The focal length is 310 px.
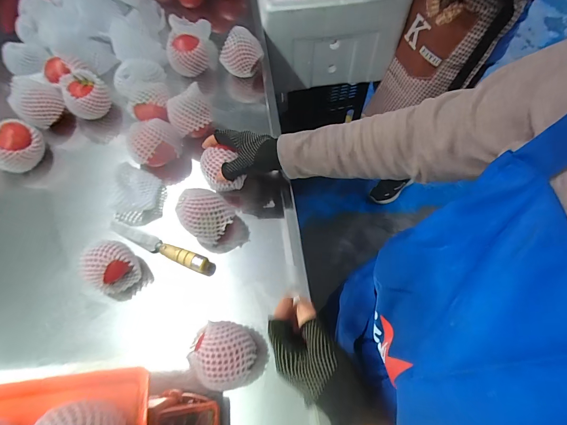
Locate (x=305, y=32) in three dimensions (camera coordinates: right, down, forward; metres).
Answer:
(0.056, -0.448, 0.779)

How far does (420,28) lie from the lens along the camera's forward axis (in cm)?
75.8

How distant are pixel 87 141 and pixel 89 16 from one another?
0.857 ft

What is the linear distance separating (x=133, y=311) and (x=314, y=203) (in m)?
0.992

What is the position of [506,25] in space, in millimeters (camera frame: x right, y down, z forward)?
(491, -414, 692)

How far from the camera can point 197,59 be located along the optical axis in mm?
667

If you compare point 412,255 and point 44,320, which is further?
point 44,320

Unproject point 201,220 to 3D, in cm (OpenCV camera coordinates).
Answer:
(-12.7, 1.2, 48.7)

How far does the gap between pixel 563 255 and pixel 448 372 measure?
9.7 cm

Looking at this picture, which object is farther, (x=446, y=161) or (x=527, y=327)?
(x=446, y=161)

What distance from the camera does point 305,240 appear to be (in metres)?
1.398

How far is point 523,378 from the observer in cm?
16.6

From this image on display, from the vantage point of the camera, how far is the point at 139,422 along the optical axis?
325 millimetres

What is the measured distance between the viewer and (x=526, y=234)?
0.627 ft

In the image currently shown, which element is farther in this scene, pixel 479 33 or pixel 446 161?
pixel 479 33

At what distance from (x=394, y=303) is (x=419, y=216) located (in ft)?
4.139

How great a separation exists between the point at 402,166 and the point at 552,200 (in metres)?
0.248

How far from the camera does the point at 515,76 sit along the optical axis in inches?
10.86

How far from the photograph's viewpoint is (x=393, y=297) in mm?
283

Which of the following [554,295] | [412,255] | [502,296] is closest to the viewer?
[554,295]

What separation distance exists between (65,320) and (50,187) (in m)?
0.309

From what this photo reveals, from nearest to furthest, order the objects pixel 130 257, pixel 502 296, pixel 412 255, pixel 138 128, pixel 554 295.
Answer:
pixel 554 295 → pixel 502 296 → pixel 412 255 → pixel 130 257 → pixel 138 128

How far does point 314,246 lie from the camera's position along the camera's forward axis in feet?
4.597
